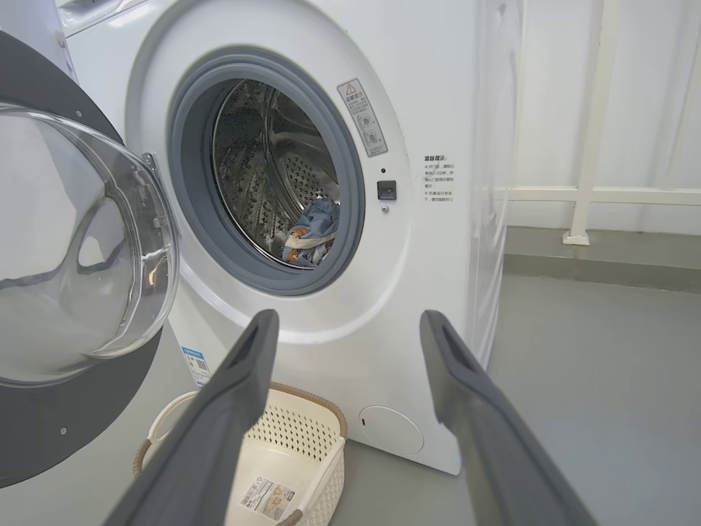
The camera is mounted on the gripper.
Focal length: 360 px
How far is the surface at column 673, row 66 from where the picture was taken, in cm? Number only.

83.8

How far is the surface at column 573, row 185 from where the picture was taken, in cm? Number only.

103.1

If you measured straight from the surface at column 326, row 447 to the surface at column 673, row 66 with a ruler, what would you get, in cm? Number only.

112.7

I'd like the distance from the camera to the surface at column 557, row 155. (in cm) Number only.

101.5

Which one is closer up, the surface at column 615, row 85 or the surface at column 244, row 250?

surface at column 244, row 250

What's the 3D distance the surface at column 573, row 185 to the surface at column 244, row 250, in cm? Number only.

93.6

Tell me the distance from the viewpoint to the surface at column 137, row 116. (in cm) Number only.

49.8

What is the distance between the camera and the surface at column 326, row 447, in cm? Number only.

56.3

